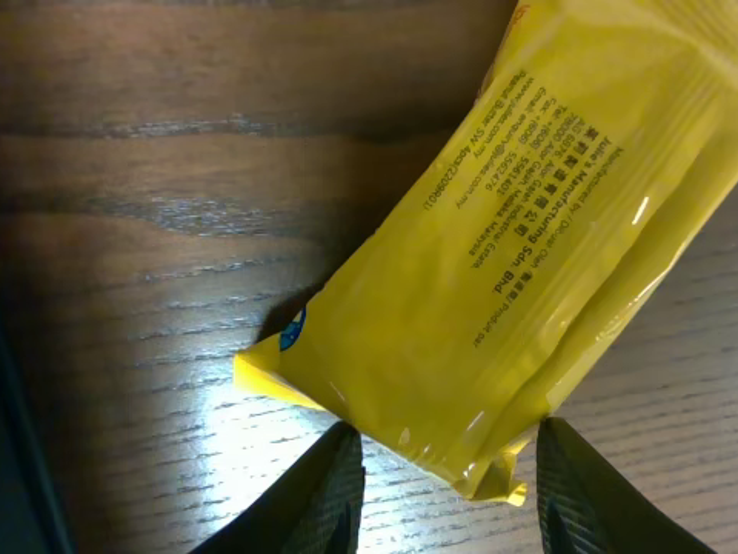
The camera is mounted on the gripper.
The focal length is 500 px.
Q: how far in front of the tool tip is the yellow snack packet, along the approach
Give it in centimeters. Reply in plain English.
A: Around 0.7 cm to go.
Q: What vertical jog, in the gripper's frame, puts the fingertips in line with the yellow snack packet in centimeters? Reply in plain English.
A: It's 2.4 cm up.
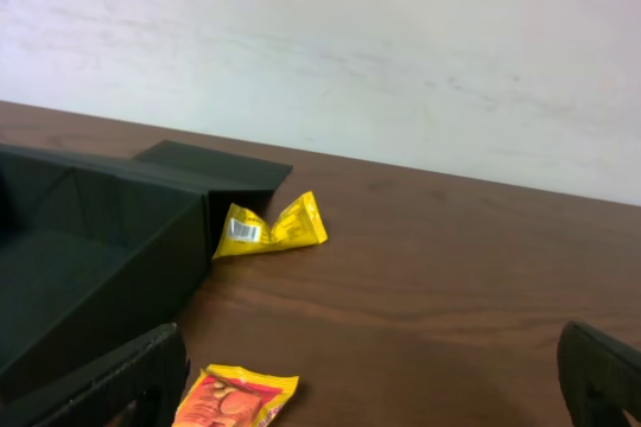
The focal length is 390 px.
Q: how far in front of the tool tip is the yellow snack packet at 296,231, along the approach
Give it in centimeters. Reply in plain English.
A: Around 27.2 cm to go.
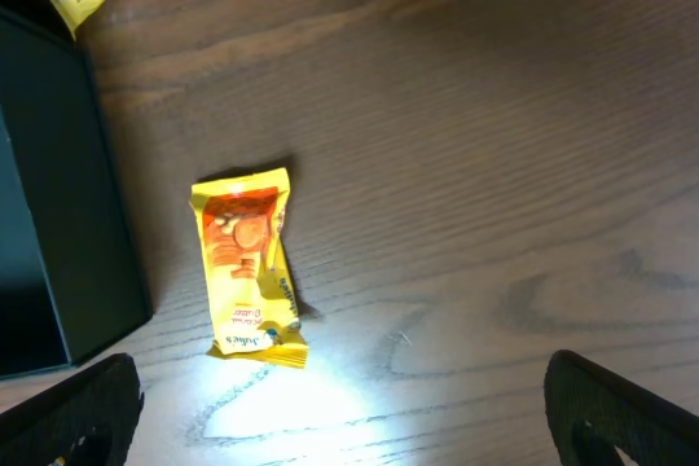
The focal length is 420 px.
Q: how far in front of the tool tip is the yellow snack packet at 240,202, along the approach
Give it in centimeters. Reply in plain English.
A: Around 16.6 cm to go.
